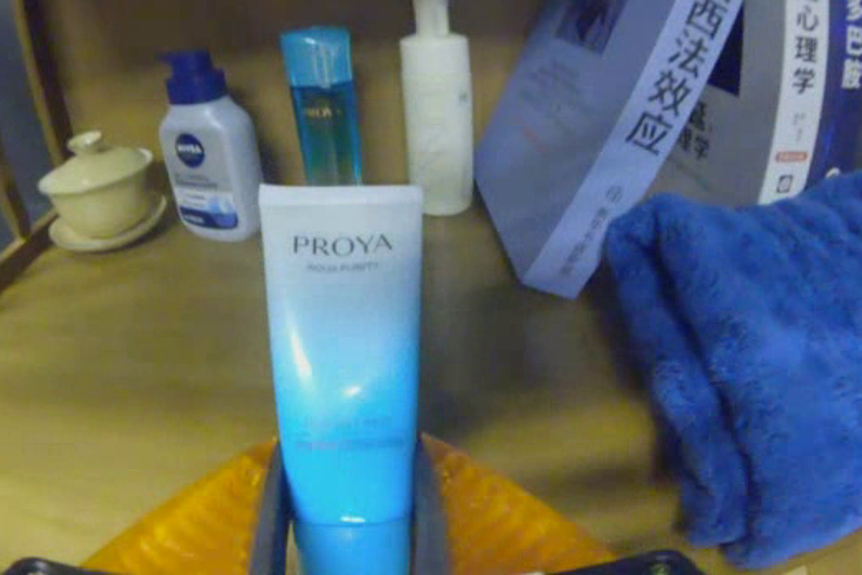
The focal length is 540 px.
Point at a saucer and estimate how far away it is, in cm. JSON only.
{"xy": [70, 240], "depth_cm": 34.7}
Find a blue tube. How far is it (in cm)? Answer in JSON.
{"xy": [342, 228], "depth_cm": 11.3}
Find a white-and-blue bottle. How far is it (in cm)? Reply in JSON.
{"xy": [210, 141], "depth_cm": 31.9}
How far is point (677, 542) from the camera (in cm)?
12.6
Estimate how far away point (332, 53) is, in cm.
29.9
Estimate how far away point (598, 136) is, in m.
0.222
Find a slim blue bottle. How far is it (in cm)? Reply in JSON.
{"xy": [312, 47], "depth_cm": 29.5}
